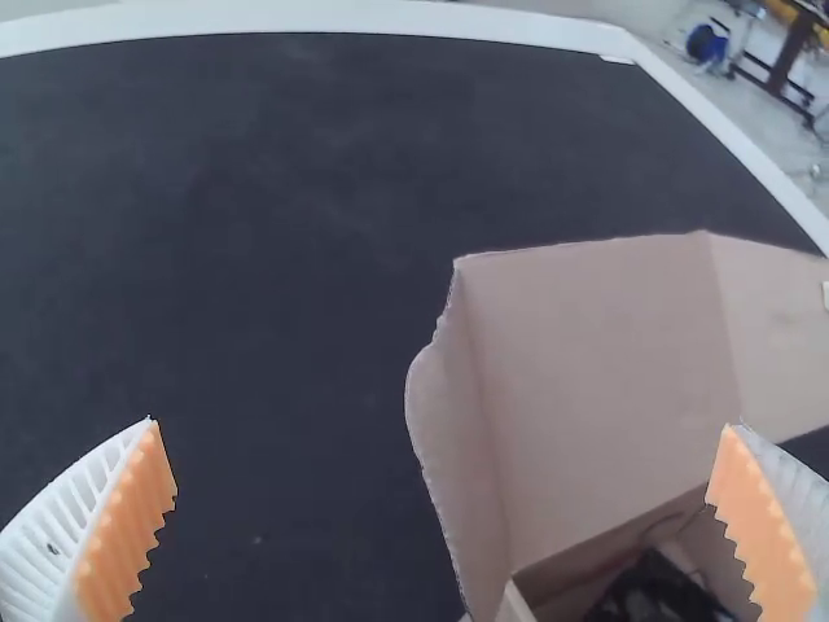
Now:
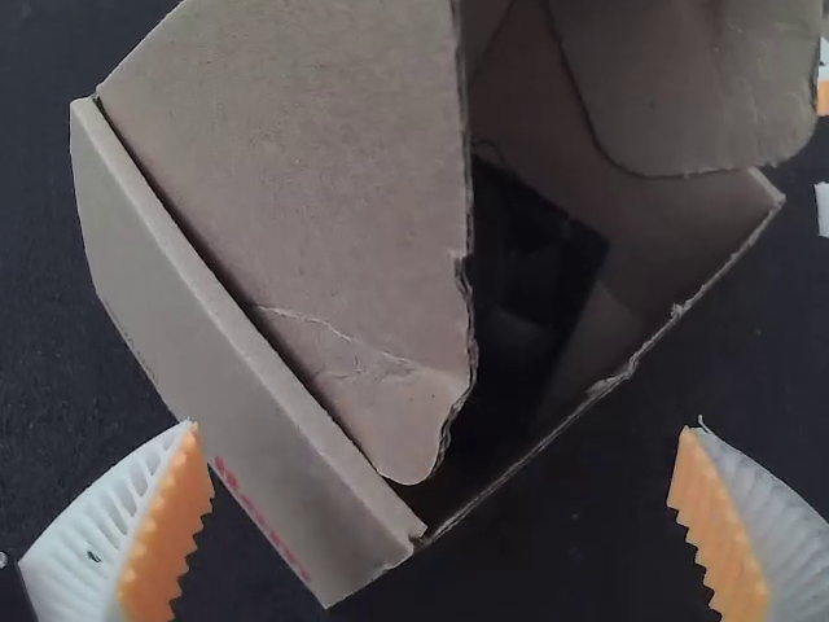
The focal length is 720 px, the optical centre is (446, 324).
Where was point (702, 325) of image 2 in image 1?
out of view
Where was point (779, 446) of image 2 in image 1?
out of view
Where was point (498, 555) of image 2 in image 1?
out of view
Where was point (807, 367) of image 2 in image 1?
out of view
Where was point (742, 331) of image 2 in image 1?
out of view
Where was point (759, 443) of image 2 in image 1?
out of view
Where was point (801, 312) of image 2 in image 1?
out of view
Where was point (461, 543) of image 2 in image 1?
out of view
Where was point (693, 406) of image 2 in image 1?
out of view
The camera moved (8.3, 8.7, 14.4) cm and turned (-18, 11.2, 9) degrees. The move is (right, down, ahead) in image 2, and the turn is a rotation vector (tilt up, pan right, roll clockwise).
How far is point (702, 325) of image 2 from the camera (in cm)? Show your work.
In image 1: out of view, so can't triangulate
Depth ~ 29.7 cm
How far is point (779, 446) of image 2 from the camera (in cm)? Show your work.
In image 1: out of view, so can't triangulate
Depth ~ 27.7 cm
